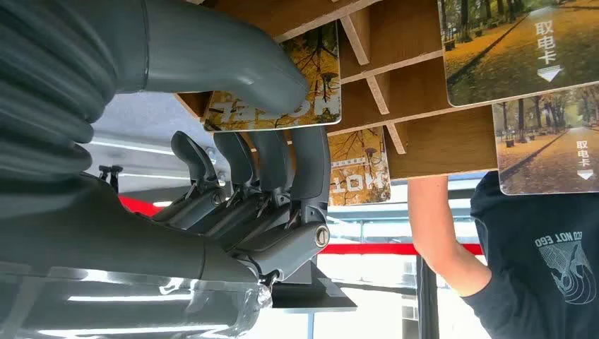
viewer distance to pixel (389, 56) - 0.12 m
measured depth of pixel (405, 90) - 0.13 m
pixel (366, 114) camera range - 0.14 m
